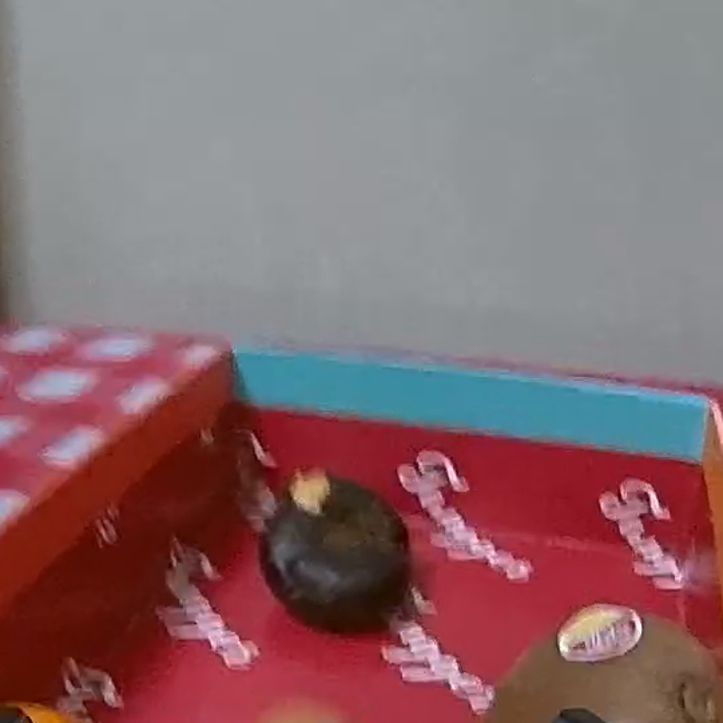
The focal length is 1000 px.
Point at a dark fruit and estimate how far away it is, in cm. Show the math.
Location: (336, 560)
Endpoints: (266, 528), (408, 584)
Apparent span = √((408 - 266)² + (584 - 528)²) = 153 px
Real span ≈ 4.4 cm
Distance = focal length × real span / apparent span = 1000 × 4.4 / 153 = 28.8 cm
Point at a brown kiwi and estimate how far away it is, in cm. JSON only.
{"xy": [640, 674], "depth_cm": 18.5}
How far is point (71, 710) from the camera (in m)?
0.254
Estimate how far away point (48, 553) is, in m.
0.248
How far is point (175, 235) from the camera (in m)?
0.590
